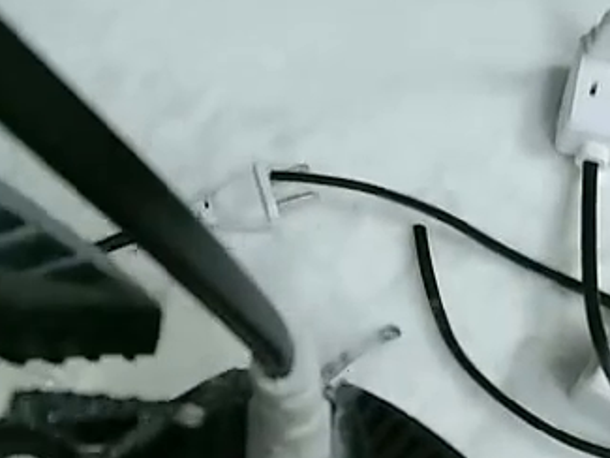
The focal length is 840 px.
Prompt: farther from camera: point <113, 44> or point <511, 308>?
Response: point <113, 44>

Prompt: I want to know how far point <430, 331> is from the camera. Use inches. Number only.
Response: 10.8

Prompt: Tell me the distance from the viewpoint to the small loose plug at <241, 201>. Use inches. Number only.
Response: 11.5

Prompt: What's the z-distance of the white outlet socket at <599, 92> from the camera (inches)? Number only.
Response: 12.0

